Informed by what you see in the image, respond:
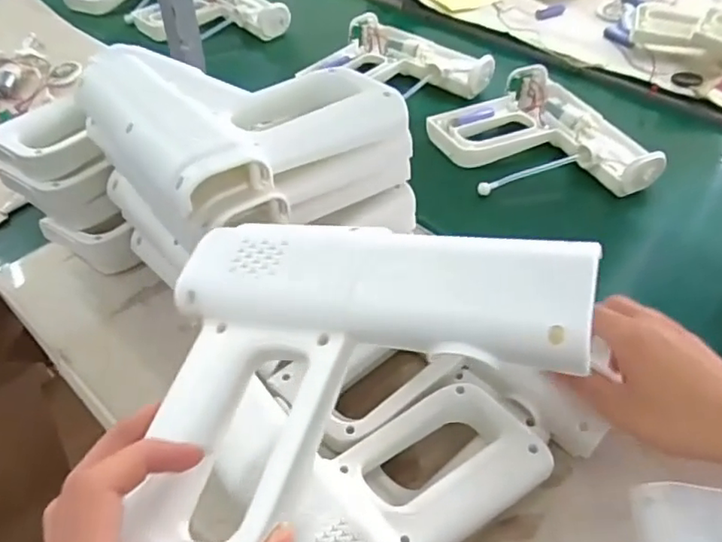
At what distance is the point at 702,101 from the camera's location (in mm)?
769

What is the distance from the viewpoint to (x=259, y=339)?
11.74 inches

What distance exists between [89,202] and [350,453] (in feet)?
1.047

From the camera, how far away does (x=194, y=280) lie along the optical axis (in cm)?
31.3

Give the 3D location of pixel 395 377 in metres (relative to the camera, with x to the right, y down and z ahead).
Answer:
(0.028, 0.087, 0.490)

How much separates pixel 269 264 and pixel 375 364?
0.716 ft

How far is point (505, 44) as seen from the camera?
87.9 cm

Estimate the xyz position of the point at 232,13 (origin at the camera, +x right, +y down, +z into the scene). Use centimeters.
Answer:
(-20.6, -41.0, 94.3)

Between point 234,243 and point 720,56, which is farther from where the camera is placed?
point 720,56

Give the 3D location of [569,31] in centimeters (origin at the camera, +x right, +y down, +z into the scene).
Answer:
(30.3, -34.7, 87.7)

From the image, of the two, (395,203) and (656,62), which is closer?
(395,203)

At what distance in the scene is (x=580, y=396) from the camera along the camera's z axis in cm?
40.9

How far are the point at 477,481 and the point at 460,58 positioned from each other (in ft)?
1.956

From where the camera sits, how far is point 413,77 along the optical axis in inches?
32.54

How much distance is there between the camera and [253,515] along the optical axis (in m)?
0.247

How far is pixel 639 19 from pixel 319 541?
2.684ft

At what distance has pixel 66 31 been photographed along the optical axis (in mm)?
909

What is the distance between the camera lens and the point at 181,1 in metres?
0.680

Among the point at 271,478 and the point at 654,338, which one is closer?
the point at 271,478

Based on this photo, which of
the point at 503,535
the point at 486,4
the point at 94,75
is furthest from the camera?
the point at 486,4

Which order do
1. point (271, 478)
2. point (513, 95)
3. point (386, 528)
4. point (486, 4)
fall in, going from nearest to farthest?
point (271, 478), point (386, 528), point (513, 95), point (486, 4)

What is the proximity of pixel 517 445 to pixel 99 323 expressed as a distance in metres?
0.368

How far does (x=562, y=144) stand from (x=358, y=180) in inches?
13.89
